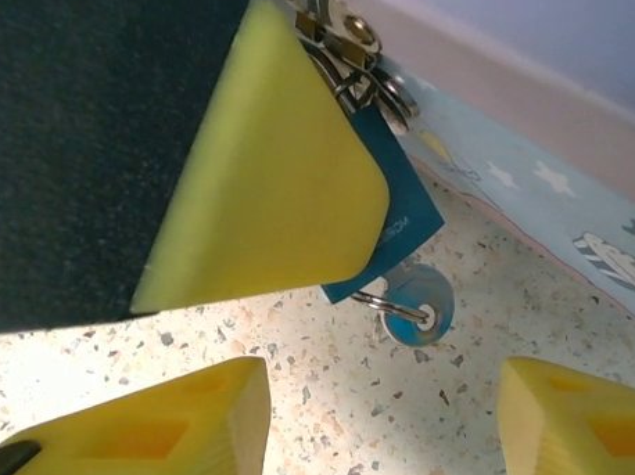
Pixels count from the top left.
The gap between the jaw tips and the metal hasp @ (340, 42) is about 58 millimeters.
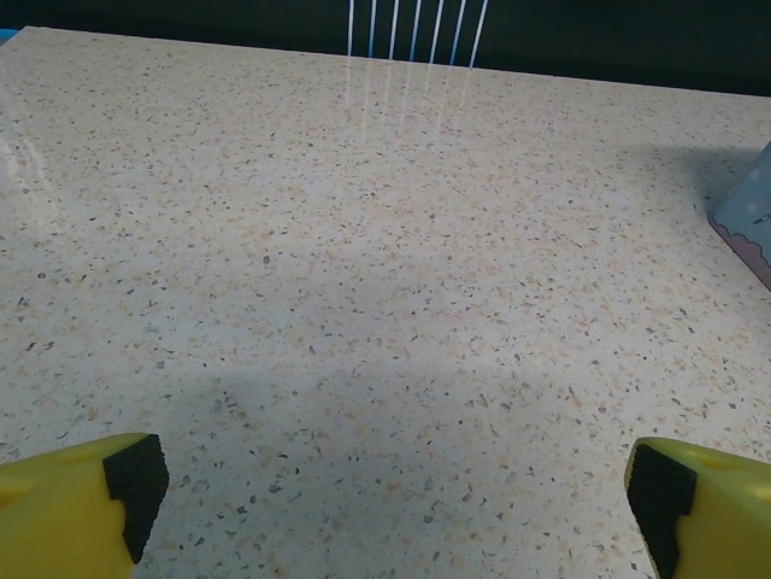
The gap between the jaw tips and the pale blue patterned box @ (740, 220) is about 280 millimeters.
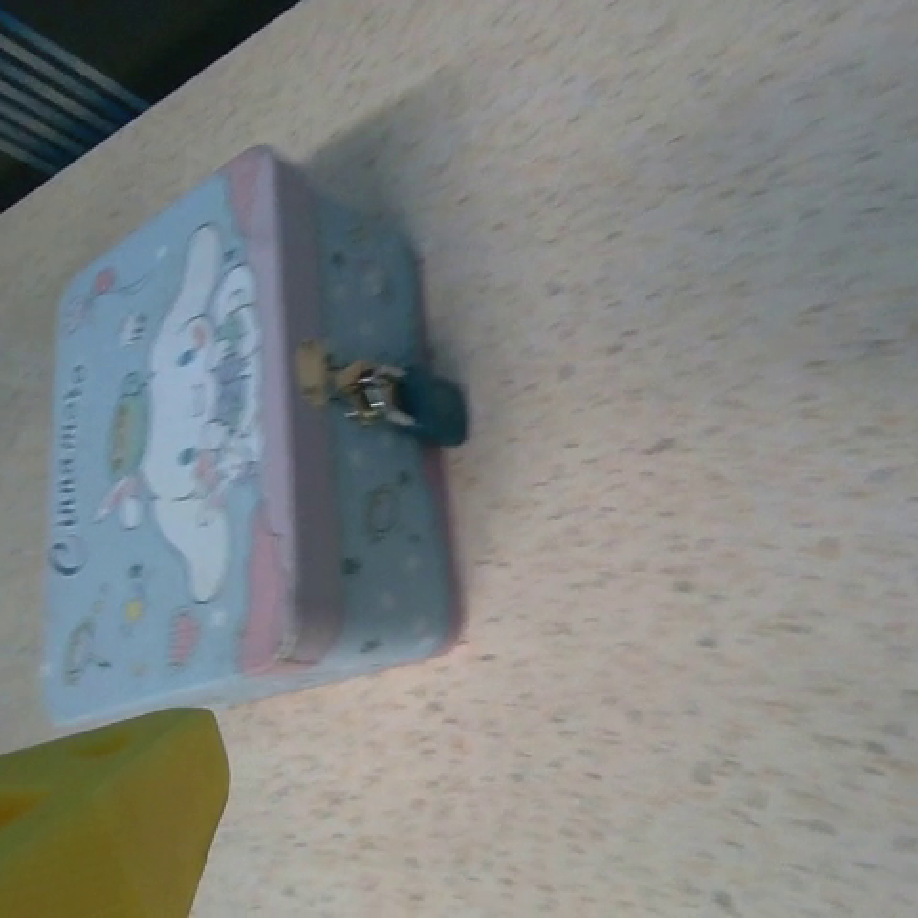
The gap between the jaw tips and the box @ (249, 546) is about 150 millimeters.
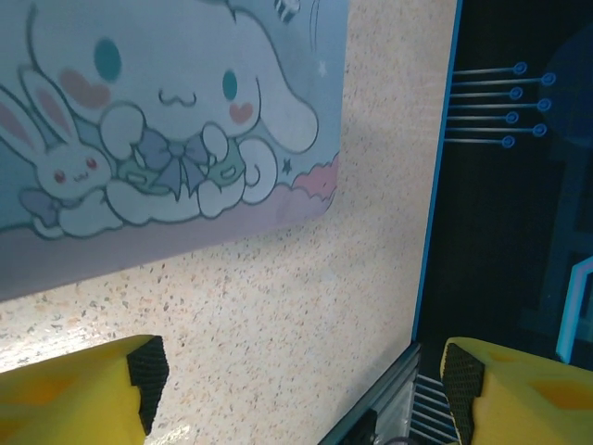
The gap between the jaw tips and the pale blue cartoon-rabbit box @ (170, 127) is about 66 millimeters.
